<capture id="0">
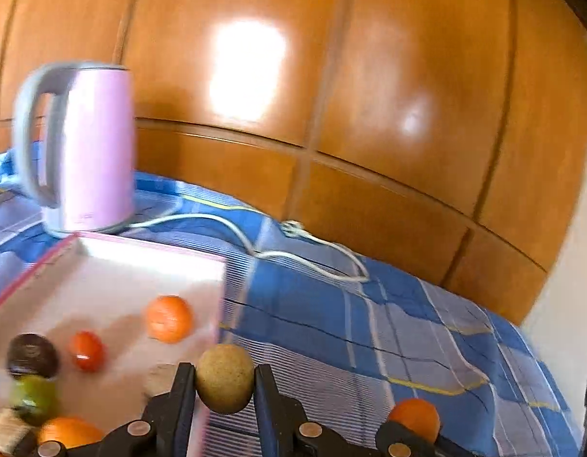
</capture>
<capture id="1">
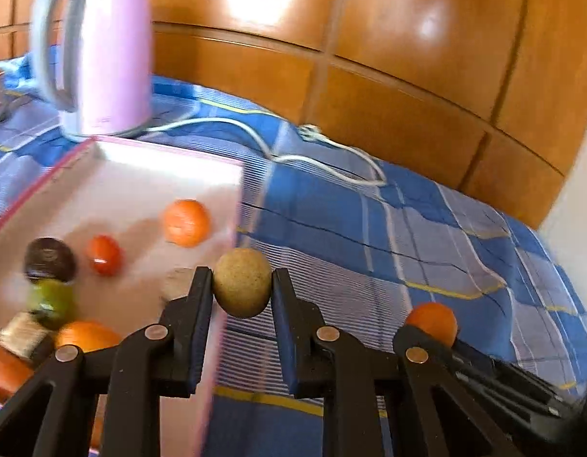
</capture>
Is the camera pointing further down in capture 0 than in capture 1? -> No
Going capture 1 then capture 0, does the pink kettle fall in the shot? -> Yes
